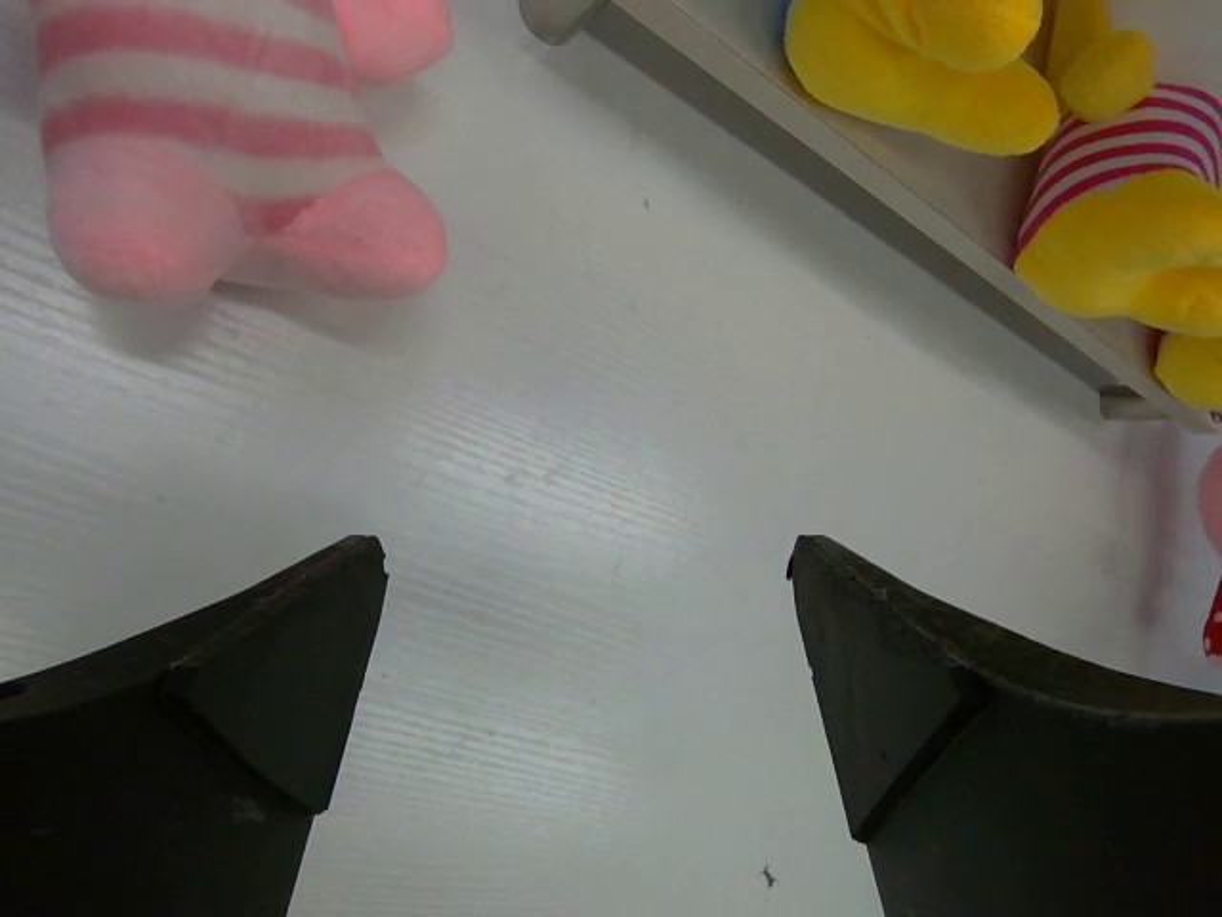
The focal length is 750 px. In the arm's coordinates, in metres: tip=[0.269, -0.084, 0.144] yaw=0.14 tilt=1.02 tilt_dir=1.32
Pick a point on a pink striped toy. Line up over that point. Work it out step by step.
Pink striped toy: at (210, 144)
Going straight down, the gripper lands at: (401, 520)
Gap right in the image ≈ -0.064 m
Gap up in the image ≈ 0.093 m
Image right, in the arm's axes = (cos(yaw), sin(yaw)) = (cos(0.14), sin(0.14)) = (0.990, 0.140)
Image up, in the arm's axes = (-sin(yaw), cos(yaw)) = (-0.140, 0.990)
Move = gap right × image right + gap up × image up = -0.064 × (0.990, 0.140) + 0.093 × (-0.140, 0.990) = (-0.076, 0.083) m
Target = tip + move = (0.269, -0.084) + (-0.076, 0.083) = (0.193, -0.001) m
Distance to move = √((-0.076)² + 0.083²) = 0.113 m
Lined up to begin with (within 0.02 m)? 0.113 ≥ 0.02, so no
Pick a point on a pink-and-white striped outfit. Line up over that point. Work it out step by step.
Pink-and-white striped outfit: at (1173, 128)
Going straight down, the gripper lands at: (401, 520)
Gap right in the image ≈ 0.265 m
Gap up in the image ≈ 0.151 m
Image right, in the arm's axes = (cos(yaw), sin(yaw)) = (cos(0.14), sin(0.14)) = (0.990, 0.140)
Image up, in the arm's axes = (-sin(yaw), cos(yaw)) = (-0.140, 0.990)
Move = gap right × image right + gap up × image up = 0.265 × (0.990, 0.140) + 0.151 × (-0.140, 0.990) = (0.241, 0.187) m
Target = tip + move = (0.269, -0.084) + (0.241, 0.187) = (0.510, 0.103) m
Distance to move = √(0.241² + 0.187²) = 0.305 m
Lined up to begin with (within 0.02 m)? 0.305 ≥ 0.02, so no
